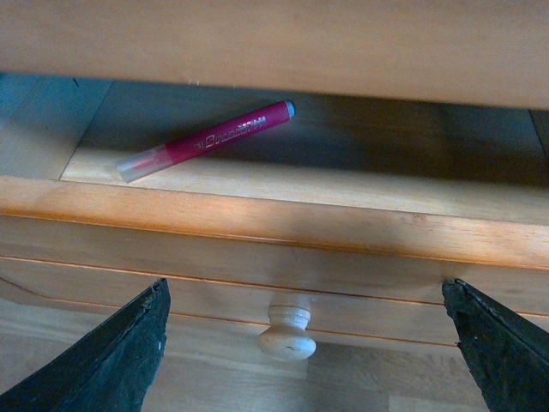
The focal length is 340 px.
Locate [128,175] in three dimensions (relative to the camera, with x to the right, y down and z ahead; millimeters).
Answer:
(-96, -23, 221)

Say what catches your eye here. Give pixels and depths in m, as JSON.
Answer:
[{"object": "round knob", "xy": [288, 330], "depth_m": 0.128}, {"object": "drawer", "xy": [274, 224], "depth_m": 0.089}, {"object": "pink marker", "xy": [205, 141], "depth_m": 0.232}]

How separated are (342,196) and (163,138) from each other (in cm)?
13.1

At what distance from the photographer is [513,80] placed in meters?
0.103

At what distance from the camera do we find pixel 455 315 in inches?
3.59

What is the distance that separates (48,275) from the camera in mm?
138

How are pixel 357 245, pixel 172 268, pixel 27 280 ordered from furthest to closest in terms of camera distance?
pixel 27 280 → pixel 172 268 → pixel 357 245

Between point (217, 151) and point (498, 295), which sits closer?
point (498, 295)

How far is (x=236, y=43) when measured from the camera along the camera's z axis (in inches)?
4.08

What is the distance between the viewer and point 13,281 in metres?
0.153

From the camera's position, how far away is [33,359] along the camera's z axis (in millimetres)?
466

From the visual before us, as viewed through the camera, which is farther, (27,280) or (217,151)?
(217,151)

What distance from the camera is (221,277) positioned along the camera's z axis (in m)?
0.115

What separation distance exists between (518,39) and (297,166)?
0.486 feet

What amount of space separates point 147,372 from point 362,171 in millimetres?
182

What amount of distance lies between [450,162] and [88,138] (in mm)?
254

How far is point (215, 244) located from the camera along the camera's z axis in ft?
0.304

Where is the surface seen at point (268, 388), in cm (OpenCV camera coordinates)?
(-0.9, 22.9, 43.7)
